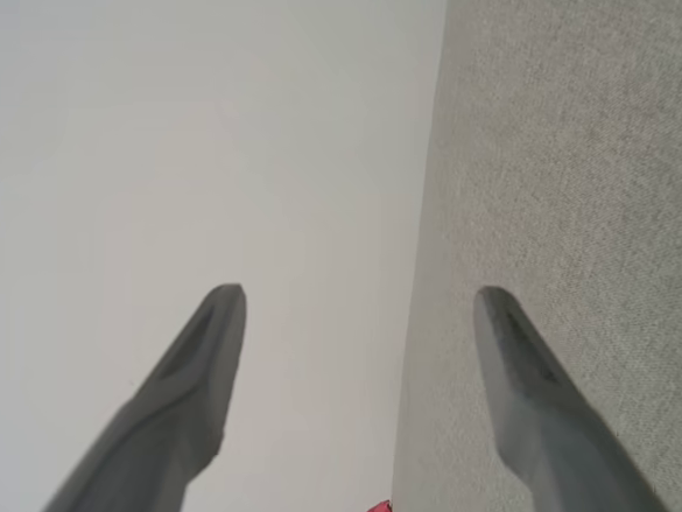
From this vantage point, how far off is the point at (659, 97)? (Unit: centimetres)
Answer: 15 cm.
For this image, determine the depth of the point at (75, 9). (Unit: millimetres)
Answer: 524 mm.
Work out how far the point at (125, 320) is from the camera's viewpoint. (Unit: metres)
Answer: 0.73 m.
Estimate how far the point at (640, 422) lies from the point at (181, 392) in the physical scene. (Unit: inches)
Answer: 6 in.
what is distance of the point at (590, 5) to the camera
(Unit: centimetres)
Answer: 18 cm.
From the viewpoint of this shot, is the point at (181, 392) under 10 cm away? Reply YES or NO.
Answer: YES.
